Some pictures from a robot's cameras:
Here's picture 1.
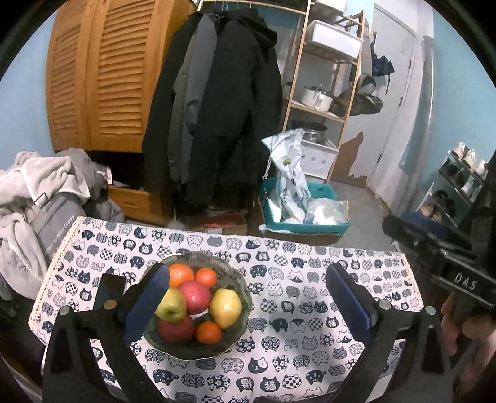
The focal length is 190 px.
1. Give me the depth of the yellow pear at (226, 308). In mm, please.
321 mm.
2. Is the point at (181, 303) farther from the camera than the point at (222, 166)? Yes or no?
No.
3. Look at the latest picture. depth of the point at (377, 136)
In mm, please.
1471 mm.
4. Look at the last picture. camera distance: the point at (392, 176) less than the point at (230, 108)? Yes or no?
No.
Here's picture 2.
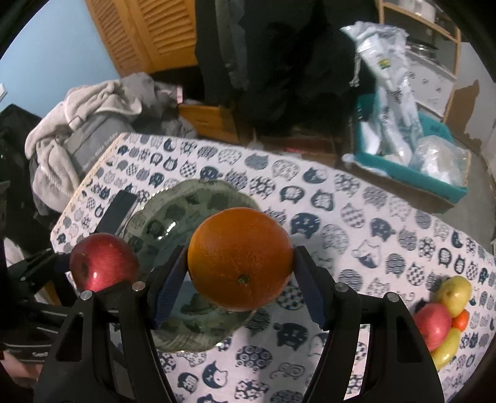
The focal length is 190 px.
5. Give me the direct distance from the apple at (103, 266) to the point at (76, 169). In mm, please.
505 mm.
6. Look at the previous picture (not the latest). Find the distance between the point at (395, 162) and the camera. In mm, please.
1440 mm.
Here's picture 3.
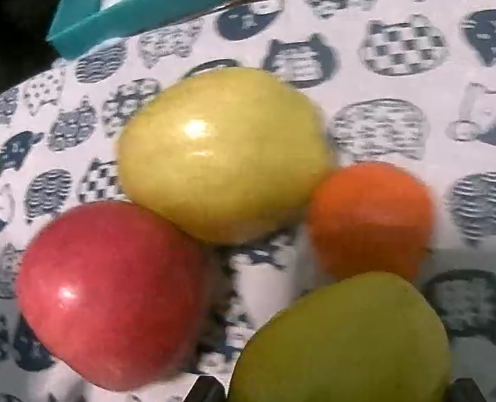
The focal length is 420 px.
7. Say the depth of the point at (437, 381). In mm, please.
100 mm.
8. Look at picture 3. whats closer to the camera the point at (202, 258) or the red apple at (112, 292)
The red apple at (112, 292).
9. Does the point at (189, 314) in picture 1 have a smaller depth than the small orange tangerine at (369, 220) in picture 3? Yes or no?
No.
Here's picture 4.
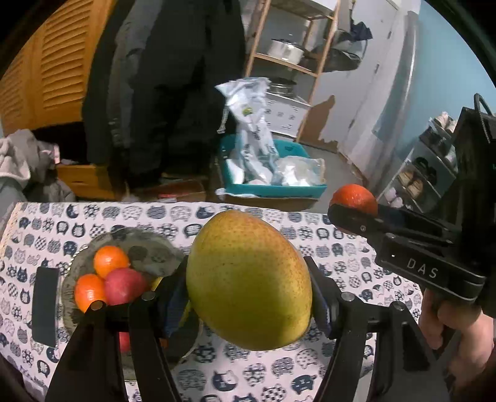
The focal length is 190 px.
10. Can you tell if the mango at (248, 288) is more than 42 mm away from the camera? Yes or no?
Yes.
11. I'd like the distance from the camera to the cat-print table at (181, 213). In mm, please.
369 mm.
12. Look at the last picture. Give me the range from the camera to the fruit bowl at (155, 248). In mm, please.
316 mm.
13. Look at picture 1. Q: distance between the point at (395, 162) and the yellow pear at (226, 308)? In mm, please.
2006 mm.
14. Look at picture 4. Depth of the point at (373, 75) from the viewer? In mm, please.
1165 mm.
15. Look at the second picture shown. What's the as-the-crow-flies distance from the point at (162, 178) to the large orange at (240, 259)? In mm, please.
335 mm.
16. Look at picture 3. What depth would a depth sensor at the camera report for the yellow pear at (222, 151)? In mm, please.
142 mm.
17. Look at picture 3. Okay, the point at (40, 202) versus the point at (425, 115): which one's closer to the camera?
The point at (425, 115).
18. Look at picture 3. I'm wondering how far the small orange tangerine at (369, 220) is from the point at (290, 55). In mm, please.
117 mm.
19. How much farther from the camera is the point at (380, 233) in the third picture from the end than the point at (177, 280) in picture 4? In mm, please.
136 mm.
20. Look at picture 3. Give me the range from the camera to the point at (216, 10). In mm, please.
377 mm.
